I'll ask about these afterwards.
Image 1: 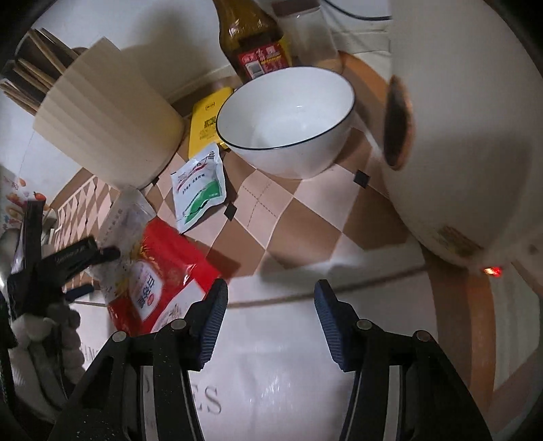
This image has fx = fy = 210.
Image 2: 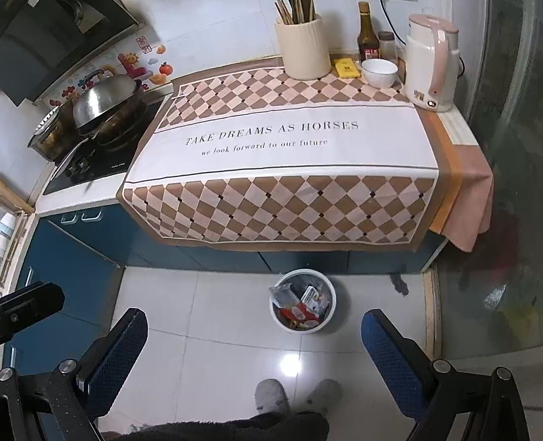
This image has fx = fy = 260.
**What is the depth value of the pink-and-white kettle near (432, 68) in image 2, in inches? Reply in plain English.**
The pink-and-white kettle near (432, 68) in image 2 sits about 17.7 inches away.

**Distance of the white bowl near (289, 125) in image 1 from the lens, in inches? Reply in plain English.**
8.0 inches, roughly.

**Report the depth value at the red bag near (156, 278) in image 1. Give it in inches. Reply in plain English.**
Close to 7.5 inches.

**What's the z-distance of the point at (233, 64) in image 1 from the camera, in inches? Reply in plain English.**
Somewhere near 7.7 inches.

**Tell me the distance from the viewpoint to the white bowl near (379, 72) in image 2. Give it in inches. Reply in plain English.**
Roughly 25.9 inches from the viewpoint.

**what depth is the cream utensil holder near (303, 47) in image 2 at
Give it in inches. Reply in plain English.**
The depth is 26.0 inches.

